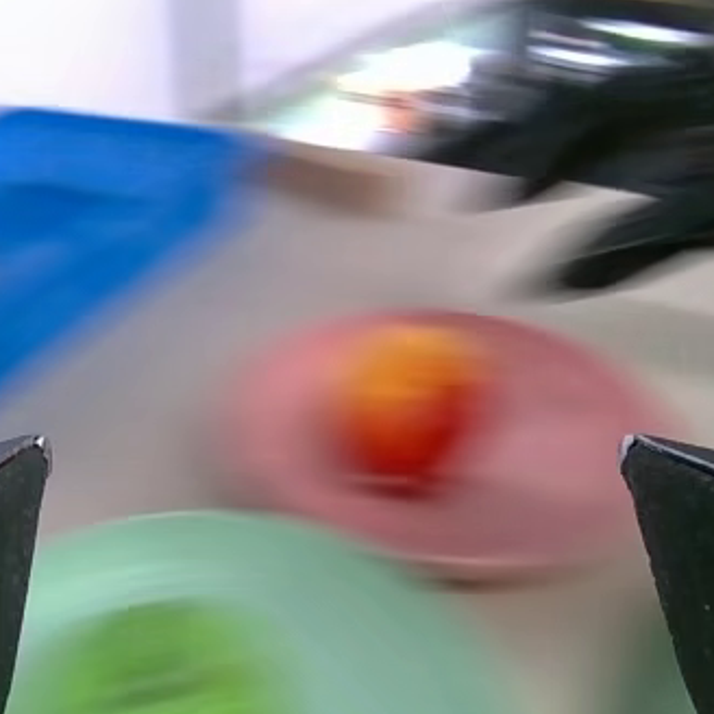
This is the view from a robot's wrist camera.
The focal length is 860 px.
<question>I'm curious how wide the fruit located at [410, 392] is.</question>
<answer>5.6 cm</answer>
<question>Checking: how far is the fruit located at [410, 392] from my camera right now?</question>
<answer>33.4 cm</answer>
